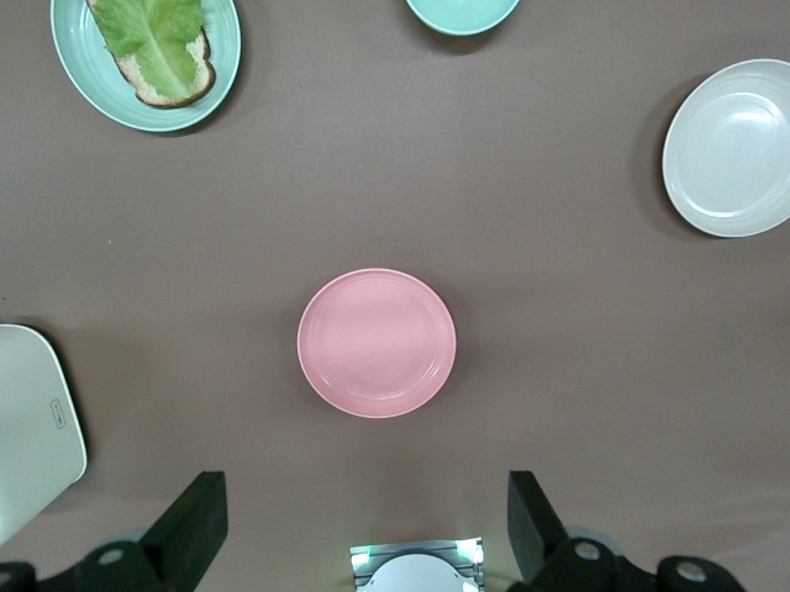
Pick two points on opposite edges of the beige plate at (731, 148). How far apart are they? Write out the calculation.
Real span ≈ 19.0 cm
Edge pixels: (725, 67), (725, 237)
Apparent span = 237 − 67 = 170 px
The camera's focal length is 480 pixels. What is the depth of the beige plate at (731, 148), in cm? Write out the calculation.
Distance from the camera = focal length × real span ÷ apparent span = 480 × 19.0 ÷ 170 = 53.6 cm
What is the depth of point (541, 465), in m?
0.669
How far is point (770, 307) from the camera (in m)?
0.615
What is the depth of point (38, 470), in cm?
55.8
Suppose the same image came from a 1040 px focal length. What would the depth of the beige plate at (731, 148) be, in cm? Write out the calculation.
Distance from the camera = focal length × real span ÷ apparent span = 1040 × 19.0 ÷ 170 = 116.2 cm
